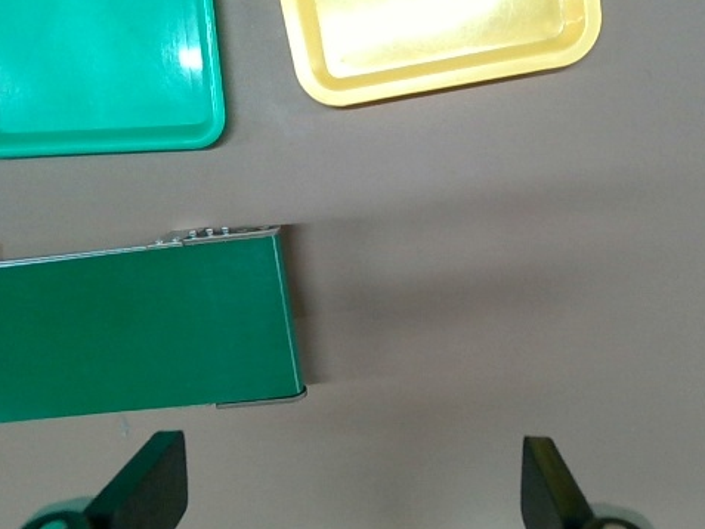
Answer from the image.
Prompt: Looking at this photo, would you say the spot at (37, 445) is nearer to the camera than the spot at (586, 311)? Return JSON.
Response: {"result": false}

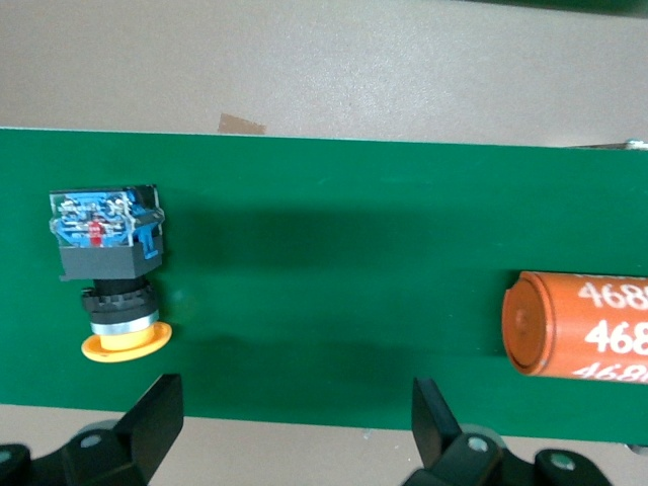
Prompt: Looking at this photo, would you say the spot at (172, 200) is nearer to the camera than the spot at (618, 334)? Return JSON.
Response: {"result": false}

